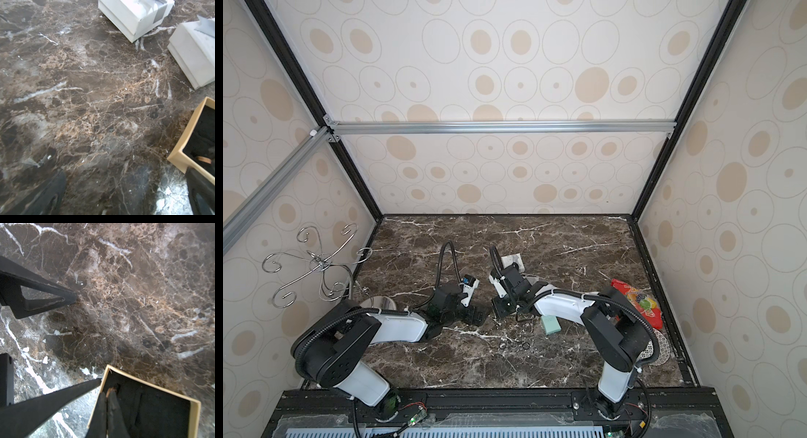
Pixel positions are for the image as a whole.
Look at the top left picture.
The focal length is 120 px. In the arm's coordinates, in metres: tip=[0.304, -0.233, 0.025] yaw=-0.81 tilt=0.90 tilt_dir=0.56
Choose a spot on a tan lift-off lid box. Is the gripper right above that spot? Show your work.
Tan lift-off lid box: at (180, 158)
Spot straight below the gripper: (121, 173)
Offset right in the image ≈ 0.045 m
Offset up in the image ≈ 0.011 m
Image right, in the arm's axes = (cos(yaw), sin(yaw)) = (cos(-0.81), sin(-0.81)) = (0.689, -0.724)
Image up, in the arm's axes = (-sin(yaw), cos(yaw)) = (0.724, 0.689)
Move = offset right × image right + offset up × image up = 0.045 × (0.689, -0.724) + 0.011 × (0.724, 0.689) = (0.039, -0.025) m
Goal = tip + move = (0.304, -0.233) + (0.039, -0.025) = (0.343, -0.258) m
Distance to move = √(0.039² + (-0.025)²) = 0.046 m
Lined up (within 0.02 m)? 0.046 ≥ 0.02, so no
